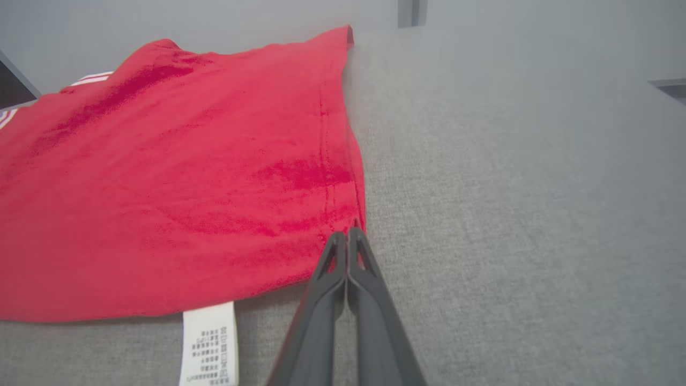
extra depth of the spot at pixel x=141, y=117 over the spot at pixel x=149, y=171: 5.0 cm
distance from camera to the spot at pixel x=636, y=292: 10.6 cm
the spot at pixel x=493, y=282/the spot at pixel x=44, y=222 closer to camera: The spot at pixel x=493, y=282
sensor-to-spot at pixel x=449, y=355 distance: 10.0 cm
